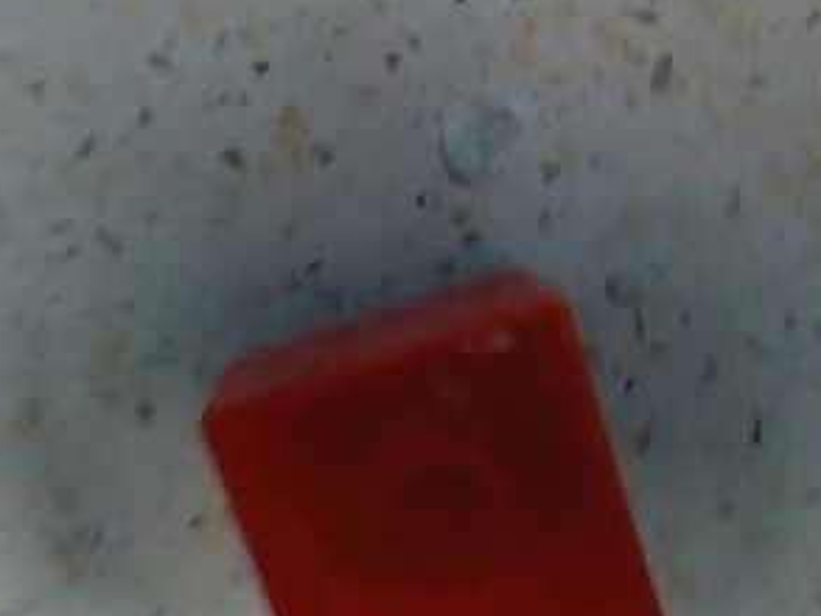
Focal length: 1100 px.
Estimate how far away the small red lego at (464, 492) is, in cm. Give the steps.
Real size ≈ 3.1 cm
Edge pixels: (257, 562), (608, 445)
Apparent size = √((608 − 257)² + (562 − 445)²) = 370 px
Depth = focal length × real size / apparent size = 1100 × 3.1 / 370 = 9.2 cm
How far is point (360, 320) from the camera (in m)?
0.108
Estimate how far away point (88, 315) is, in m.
0.111
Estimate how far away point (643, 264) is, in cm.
11.3
